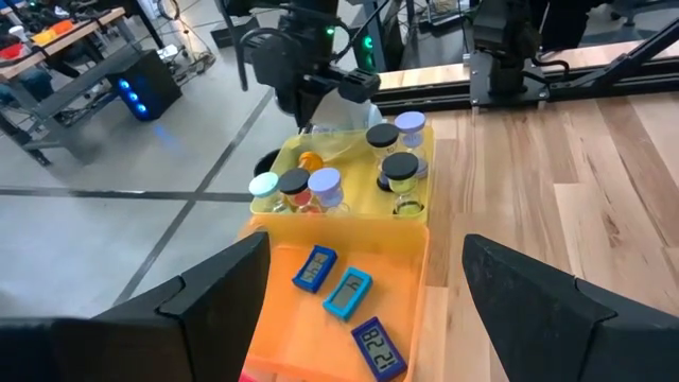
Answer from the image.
For the fingers to point right at the orange tray @ (302, 346), the wrist-cam view says move down.
For the fingers to point right at the grey display @ (341, 300), the wrist-cam view says move down.
To be in line with the grey display @ (341, 300), the fingertips should slide 1 centimeter to the left.
In this image, the orange tray @ (302, 346) sits on the gripper's left.
Ignoring sideways offset, the orange tray @ (302, 346) is ahead of the fingertips along the tool axis by 22 centimeters.
Projected onto the approach axis, the distance from the fingertips to the grey display @ (341, 300) comes to 25 centimeters.
